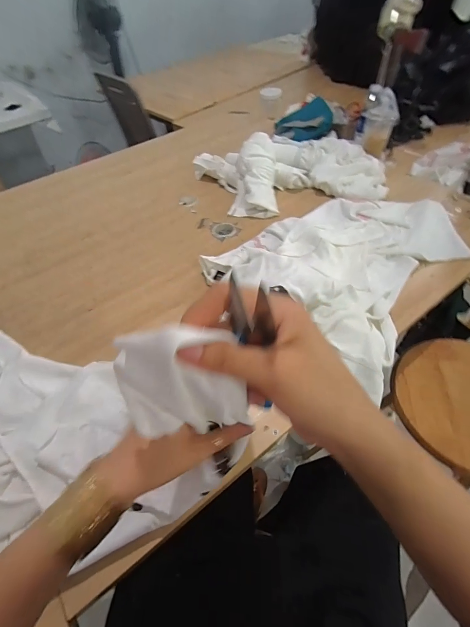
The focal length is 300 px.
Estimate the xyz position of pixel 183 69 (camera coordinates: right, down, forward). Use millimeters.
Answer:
(-284, -1336, 1646)

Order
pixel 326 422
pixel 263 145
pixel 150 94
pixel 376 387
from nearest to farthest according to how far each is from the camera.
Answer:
1. pixel 326 422
2. pixel 376 387
3. pixel 263 145
4. pixel 150 94

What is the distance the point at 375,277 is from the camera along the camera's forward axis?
65.5cm

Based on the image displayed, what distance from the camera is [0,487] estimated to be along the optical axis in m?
0.426

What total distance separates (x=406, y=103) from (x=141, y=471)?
5.426ft

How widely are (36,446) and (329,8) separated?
2.237 metres

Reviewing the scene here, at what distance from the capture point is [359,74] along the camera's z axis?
1.657 m

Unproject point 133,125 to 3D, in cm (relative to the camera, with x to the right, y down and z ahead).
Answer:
(-56.0, -103.3, 165.2)

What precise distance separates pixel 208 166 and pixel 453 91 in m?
1.022

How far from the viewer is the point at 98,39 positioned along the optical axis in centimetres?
188.8

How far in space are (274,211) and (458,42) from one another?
4.138 ft

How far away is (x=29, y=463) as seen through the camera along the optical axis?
1.447 feet

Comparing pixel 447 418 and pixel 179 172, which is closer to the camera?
pixel 447 418

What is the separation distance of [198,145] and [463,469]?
1250 millimetres

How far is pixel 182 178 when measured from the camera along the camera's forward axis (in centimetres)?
100.1

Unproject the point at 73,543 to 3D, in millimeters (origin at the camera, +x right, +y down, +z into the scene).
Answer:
(-128, 182, 238)

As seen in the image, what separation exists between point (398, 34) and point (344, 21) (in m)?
0.862

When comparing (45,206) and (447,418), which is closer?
(447,418)

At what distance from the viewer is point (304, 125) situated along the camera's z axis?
3.428 ft

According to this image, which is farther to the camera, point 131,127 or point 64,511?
point 131,127

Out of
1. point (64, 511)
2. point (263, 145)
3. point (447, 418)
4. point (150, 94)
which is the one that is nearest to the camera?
point (64, 511)

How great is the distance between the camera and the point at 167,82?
1.607 m

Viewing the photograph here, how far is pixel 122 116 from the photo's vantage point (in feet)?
5.515
